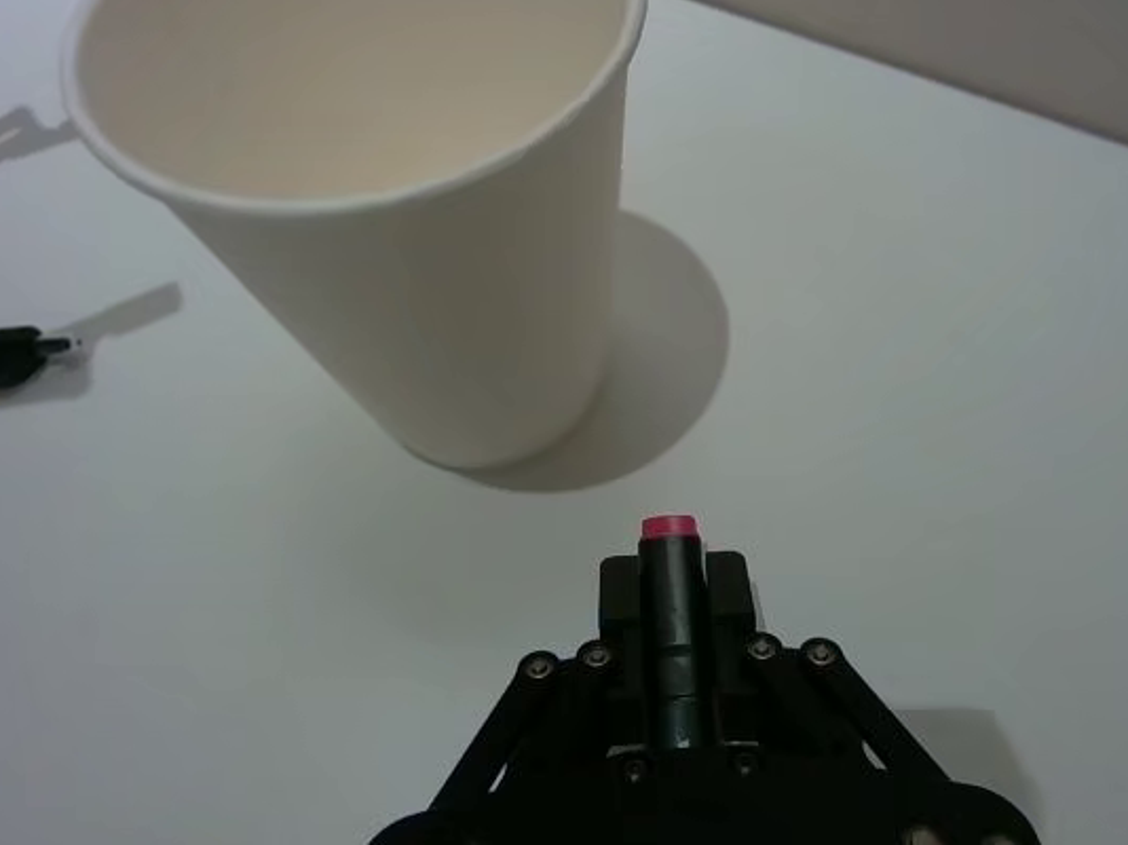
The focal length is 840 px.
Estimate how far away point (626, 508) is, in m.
0.207
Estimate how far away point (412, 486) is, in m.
0.212
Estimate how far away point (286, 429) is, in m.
0.218
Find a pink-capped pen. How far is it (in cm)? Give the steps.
Pixel: (666, 634)
Edges: (645, 634), (708, 630)
Apparent size = sqrt((708 - 645)**2 + (634 - 630)**2) = 63 px
Physical size ~ 1.1 cm
Depth = focal length * physical size / apparent size = 840 * 1.1 / 63 = 14.7 cm
